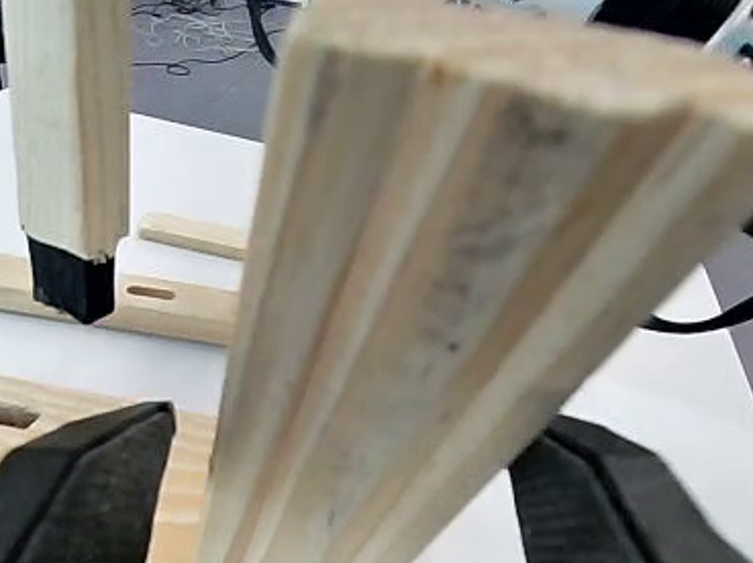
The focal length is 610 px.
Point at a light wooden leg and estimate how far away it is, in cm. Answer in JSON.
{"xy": [494, 186], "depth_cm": 5.8}
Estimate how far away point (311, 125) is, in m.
0.060
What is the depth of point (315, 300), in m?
0.070
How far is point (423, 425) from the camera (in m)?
0.074
